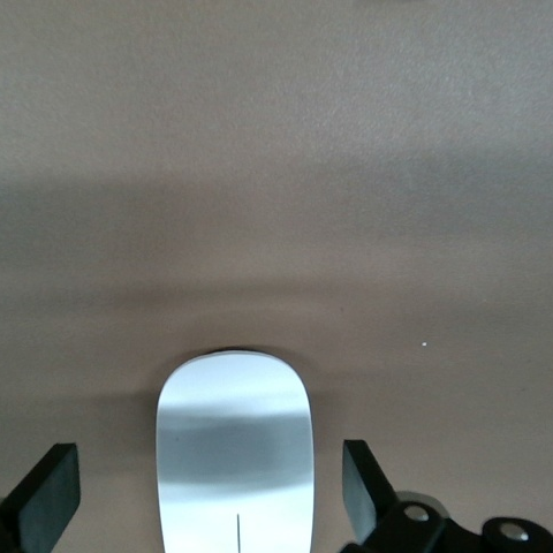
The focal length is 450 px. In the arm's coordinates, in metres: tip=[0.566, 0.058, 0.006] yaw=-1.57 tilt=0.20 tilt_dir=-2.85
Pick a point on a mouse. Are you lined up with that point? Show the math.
Mouse: at (233, 419)
Going straight down, the gripper lands at: (212, 450)
Error right in the image: about 0.008 m
Error up in the image: about 0.011 m
Image right, in the arm's axes = (cos(yaw), sin(yaw)) = (cos(-1.57), sin(-1.57)) = (0.001, -1.000)
Image up, in the arm's axes = (-sin(yaw), cos(yaw)) = (1.000, 0.001)
Move = error right * image right + error up * image up = 0.008 * (0.001, -1.000) + 0.011 * (1.000, 0.001) = (0.011, -0.008) m
Goal = tip + move = (0.566, 0.058) + (0.011, -0.008) = (0.577, 0.050) m
Length of the move = sqrt(0.011^2 + (-0.008)^2) = 0.014 m
Lined up (within 0.02 m)? 0.014 < 0.02, so yes
